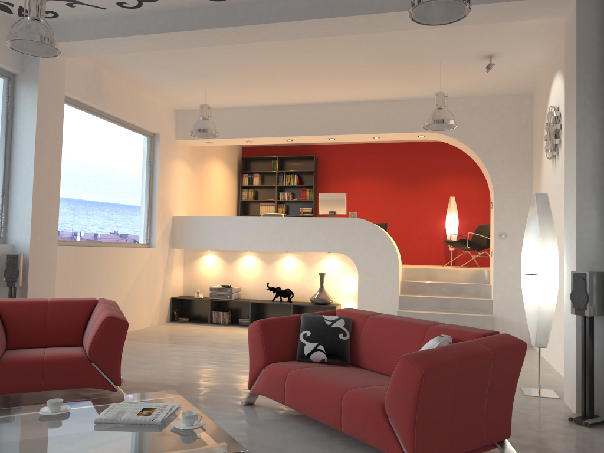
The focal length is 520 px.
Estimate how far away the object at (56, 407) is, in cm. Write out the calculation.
Edge pixels: (39, 410), (70, 409)
Actual size ~ 16.8 cm
Apparent size = sqrt((70 - 39)**2 + (410 - 409)**2) = 31 px
Distance = focal length * actual size / apparent size = 520 * 16.8 / 31 = 281.8 cm
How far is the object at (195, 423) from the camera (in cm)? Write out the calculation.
Edge pixels: (173, 421), (202, 426)
Actual size ~ 15.4 cm
Apparent size = sqrt((202 - 173)**2 + (426 - 421)**2) = 29 px
Distance = focal length * actual size / apparent size = 520 * 15.4 / 29 = 276.1 cm
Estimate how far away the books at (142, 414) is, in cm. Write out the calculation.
Edge pixels: (94, 422), (180, 404)
Actual size ~ 47.2 cm
Apparent size = sqrt((180 - 94)**2 + (422 - 404)**2) = 88 px
Distance = focal length * actual size / apparent size = 520 * 47.2 / 88 = 278.9 cm
